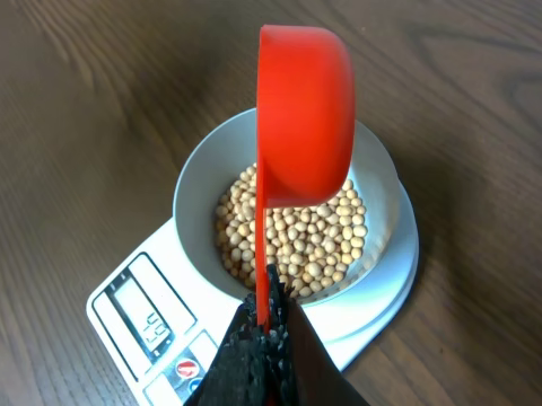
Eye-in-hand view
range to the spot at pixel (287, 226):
22.0 cm
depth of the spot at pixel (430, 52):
32.2 cm
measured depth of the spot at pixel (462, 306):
23.4 cm
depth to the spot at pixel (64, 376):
25.4 cm
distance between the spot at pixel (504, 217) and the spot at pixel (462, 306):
7.0 cm
